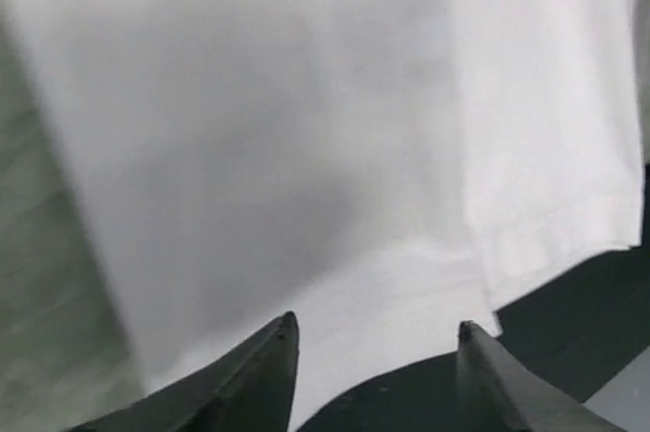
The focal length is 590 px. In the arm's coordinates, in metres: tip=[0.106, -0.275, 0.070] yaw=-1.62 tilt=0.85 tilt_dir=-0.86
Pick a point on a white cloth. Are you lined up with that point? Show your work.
White cloth: at (349, 111)
Going straight down, the gripper lands at: (264, 267)
Error right in the picture ≈ 0.033 m
Error up in the picture ≈ 0.049 m
Picture right, in the arm's axes = (cos(yaw), sin(yaw)) = (cos(-1.62), sin(-1.62)) = (-0.049, -0.999)
Picture up, in the arm's axes = (-sin(yaw), cos(yaw)) = (0.999, -0.049)
Move = error right * picture right + error up * picture up = 0.033 * (-0.049, -0.999) + 0.049 * (0.999, -0.049) = (0.047, -0.035) m
Target = tip + move = (0.106, -0.275) + (0.047, -0.035) = (0.153, -0.310) m
Distance to move = sqrt(0.047^2 + (-0.035)^2) = 0.059 m
Lined up (within 0.02 m)? 0.059 >= 0.02, so no
